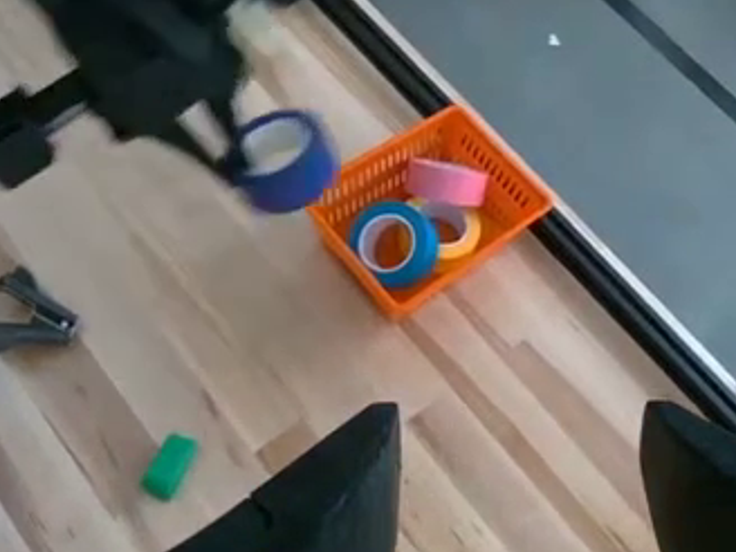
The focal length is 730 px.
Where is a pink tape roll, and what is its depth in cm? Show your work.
Pixel: (445, 182)
Opposite edges: (407, 176), (486, 189)
Size in pixels = √((486 - 407)² + (189 - 176)²) = 80 px
Real size ≈ 6.0 cm
Depth = focal length · real size / size in pixels = 730 · 6.0 / 80 = 54.8 cm
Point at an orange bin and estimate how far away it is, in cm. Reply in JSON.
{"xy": [445, 138], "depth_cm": 57.5}
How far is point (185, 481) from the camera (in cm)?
45.5
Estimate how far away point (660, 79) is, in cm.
194.6
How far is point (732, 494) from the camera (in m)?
0.077
